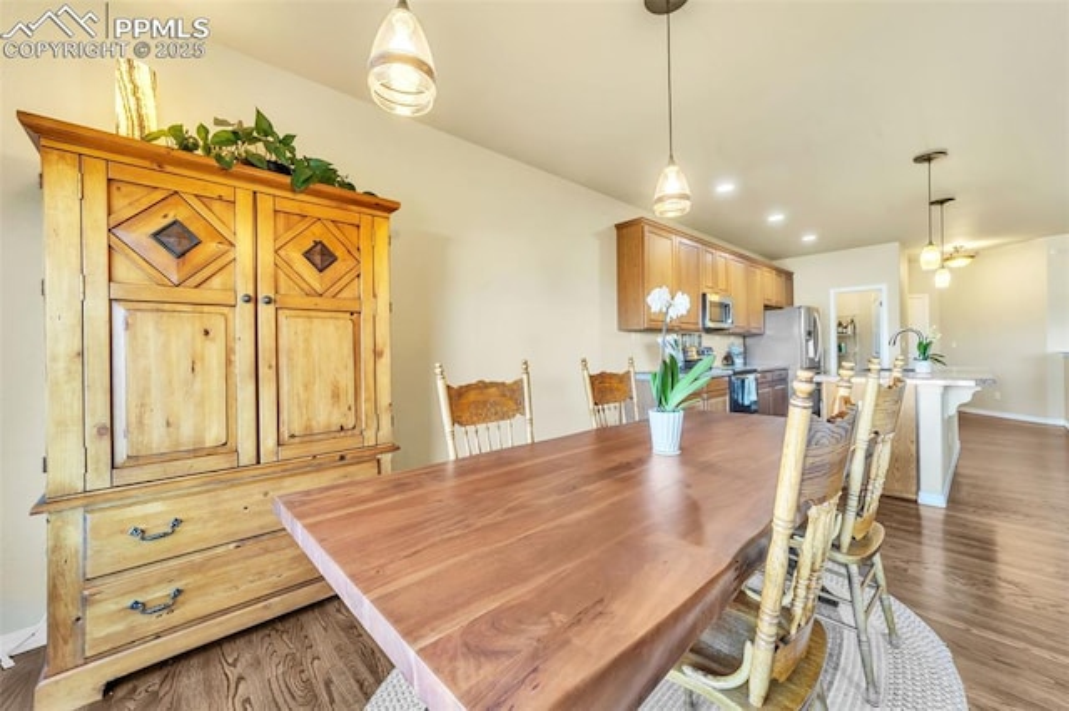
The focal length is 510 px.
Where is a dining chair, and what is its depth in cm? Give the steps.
Position in the image: (864, 513)
Edges: (867, 700), (877, 359)
Span in the image = √((877 − 867)² + (700 − 359)²) = 341 px
Real span ≈ 103.7 cm
Depth = focal length × real span / span in the image = 510 × 103.7 / 341 = 155.1 cm
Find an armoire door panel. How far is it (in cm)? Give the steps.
Position in the image: (311, 329)
Edges: (301, 202), (314, 453)
Span in the image = √((314 − 301)² + (453 − 202)²) = 251 px
Real span ≈ 98.6 cm
Depth = focal length × real span / span in the image = 510 × 98.6 / 251 = 200.3 cm
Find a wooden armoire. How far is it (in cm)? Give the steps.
Position in the image: (194, 393)
Edges: (149, 663), (229, 172)
Span in the image = √((229 − 149)² + (663 − 172)²) = 497 px
Real span ≈ 170.8 cm
Depth = focal length × real span / span in the image = 510 × 170.8 / 497 = 175.3 cm
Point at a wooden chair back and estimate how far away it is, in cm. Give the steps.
Position in the image: (784, 574)
Edges: (744, 705), (810, 374)
Span in the image = √((810 − 744)² + (705 − 374)²) = 338 px
Real span ≈ 70.8 cm
Depth = focal length × real span / span in the image = 510 × 70.8 / 338 = 106.8 cm
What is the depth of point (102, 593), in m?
1.60
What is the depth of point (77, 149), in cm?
156.1
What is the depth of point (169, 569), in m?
1.70
